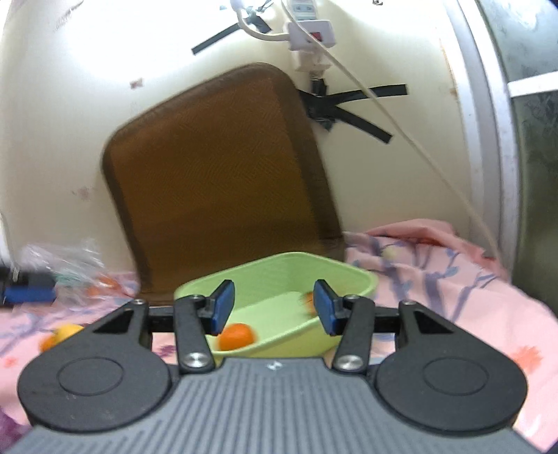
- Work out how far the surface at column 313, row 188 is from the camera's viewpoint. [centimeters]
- 40 cm
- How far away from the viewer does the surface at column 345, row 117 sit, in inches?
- 15 in
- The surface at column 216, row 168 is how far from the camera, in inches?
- 16 in
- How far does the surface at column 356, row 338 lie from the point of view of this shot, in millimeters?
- 67 mm
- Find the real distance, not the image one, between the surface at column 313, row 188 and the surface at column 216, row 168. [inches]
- 6 in
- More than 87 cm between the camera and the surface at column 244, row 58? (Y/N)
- N
